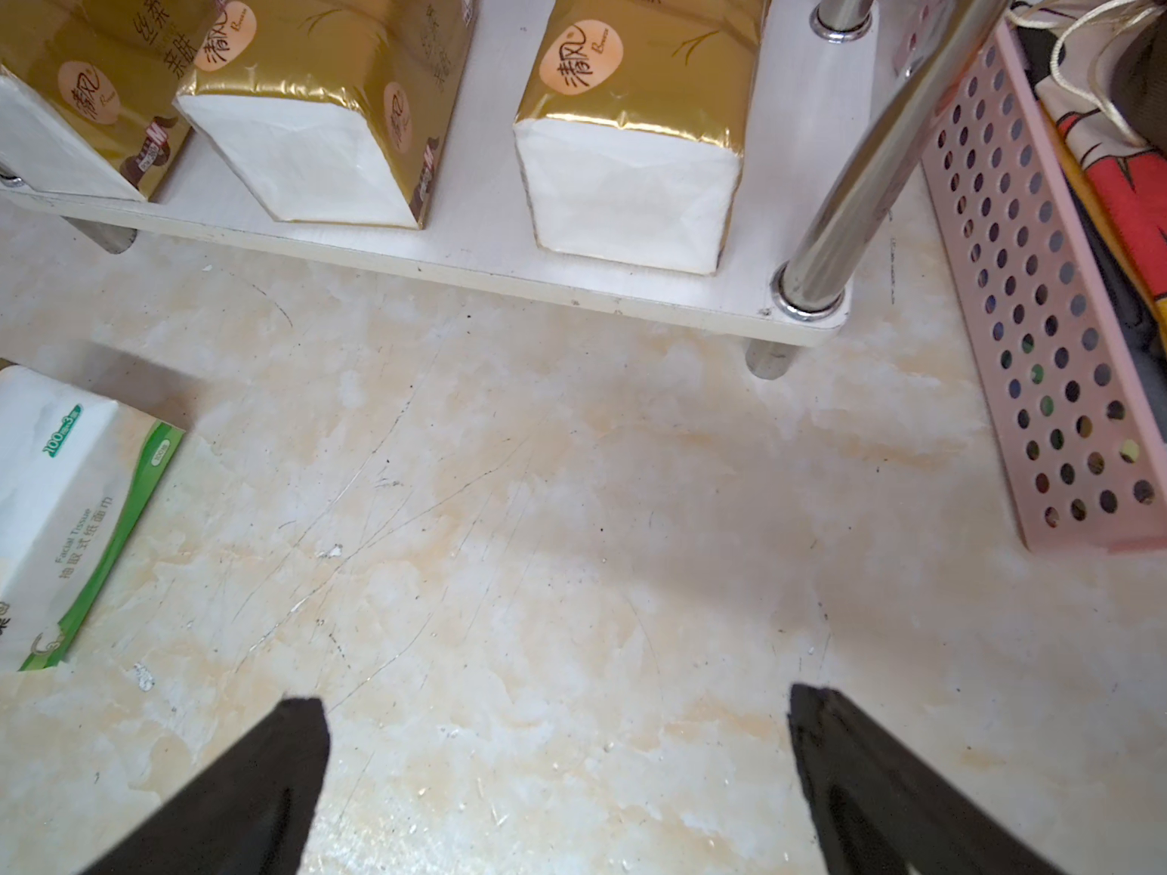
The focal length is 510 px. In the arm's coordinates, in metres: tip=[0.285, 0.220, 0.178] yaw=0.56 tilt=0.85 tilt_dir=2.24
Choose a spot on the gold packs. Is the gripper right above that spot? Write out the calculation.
Gold packs: at (625, 117)
Spot straight below the gripper: (596, 694)
Error right in the image ≈ 0.021 m
Error up in the image ≈ 0.177 m
Image right, in the arm's axes = (cos(yaw), sin(yaw)) = (cos(0.56), sin(0.56)) = (0.847, 0.531)
Image up, in the arm's axes = (-sin(yaw), cos(yaw)) = (-0.531, 0.847)
Move = error right · image right + error up · image up = 0.021 · (0.847, 0.531) + 0.177 · (-0.531, 0.847) = (-0.076, 0.161) m
Target = tip + move = (0.285, 0.220) + (-0.076, 0.161) = (0.209, 0.381) m
Distance to move = √((-0.076)² + 0.161²) = 0.178 m
Lined up (within 0.02 m)? 0.178 ≥ 0.02, so no
